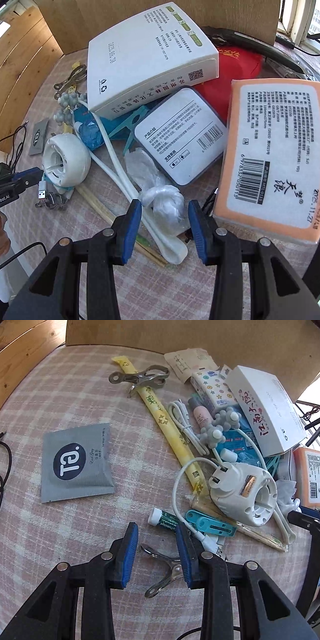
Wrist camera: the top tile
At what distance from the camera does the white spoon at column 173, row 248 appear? ~11.3 cm
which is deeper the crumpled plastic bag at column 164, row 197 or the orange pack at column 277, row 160 the crumpled plastic bag
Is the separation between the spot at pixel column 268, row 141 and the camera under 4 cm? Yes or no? no
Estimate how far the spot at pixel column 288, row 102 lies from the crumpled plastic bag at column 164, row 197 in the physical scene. ~11.2 cm
